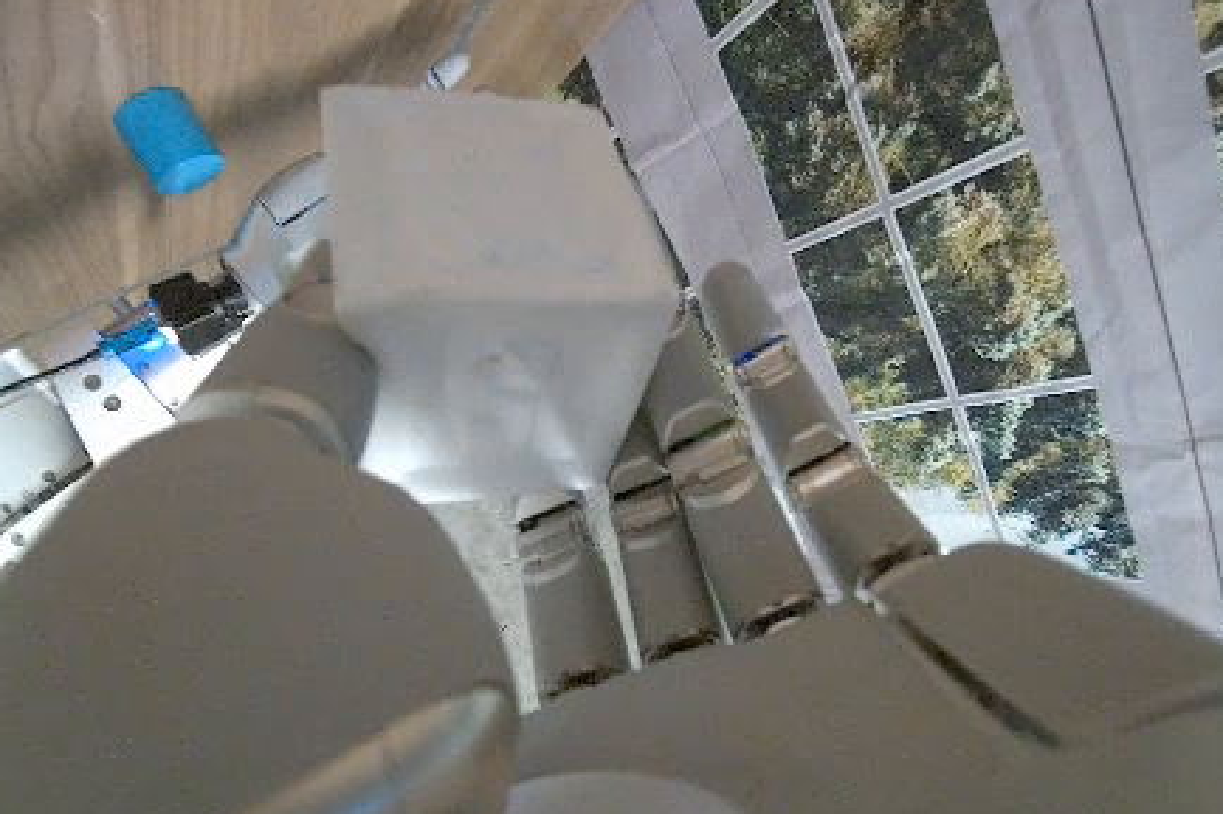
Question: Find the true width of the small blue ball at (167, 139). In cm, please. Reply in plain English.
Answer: The true width of the small blue ball at (167, 139) is 3.8 centimetres.

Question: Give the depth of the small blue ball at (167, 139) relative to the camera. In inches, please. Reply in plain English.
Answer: The small blue ball at (167, 139) sits 13.2 inches from the camera.

